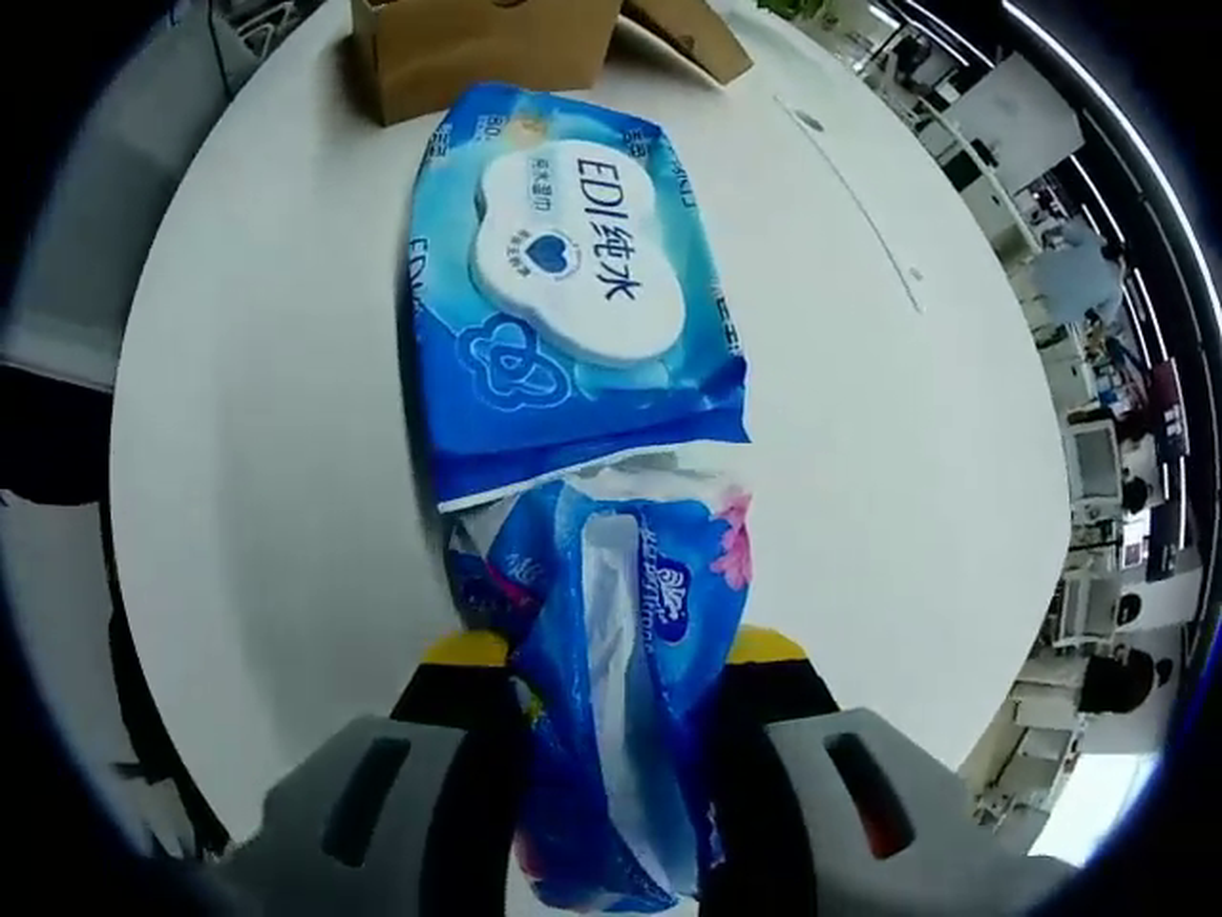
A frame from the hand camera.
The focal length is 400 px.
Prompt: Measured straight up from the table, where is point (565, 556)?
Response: 6.5 centimetres.

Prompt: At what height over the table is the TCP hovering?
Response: 1.7 centimetres.

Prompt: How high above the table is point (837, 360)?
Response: 0.0 centimetres.

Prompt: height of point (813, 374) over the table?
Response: 0.0 centimetres.

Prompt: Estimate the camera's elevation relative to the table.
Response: 14.5 centimetres.

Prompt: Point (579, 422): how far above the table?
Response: 4.1 centimetres.

